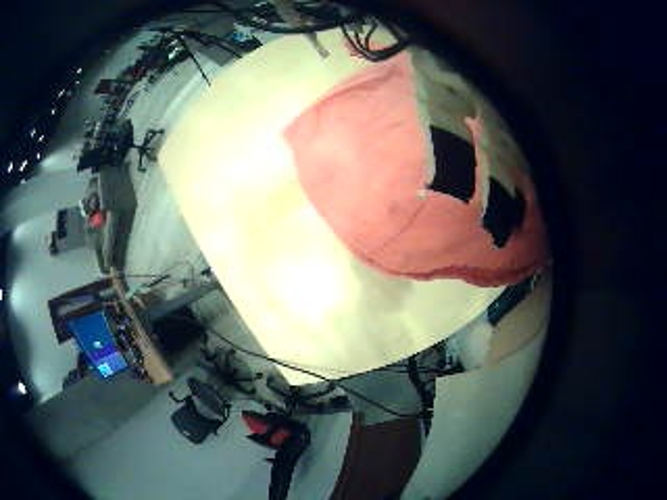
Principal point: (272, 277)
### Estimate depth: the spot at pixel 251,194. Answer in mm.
254

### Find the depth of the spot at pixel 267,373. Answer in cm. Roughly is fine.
148

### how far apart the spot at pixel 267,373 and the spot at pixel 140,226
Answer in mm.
2642

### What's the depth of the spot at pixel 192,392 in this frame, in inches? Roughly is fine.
51

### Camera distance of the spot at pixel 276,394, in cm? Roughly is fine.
150

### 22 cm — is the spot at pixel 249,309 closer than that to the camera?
No.

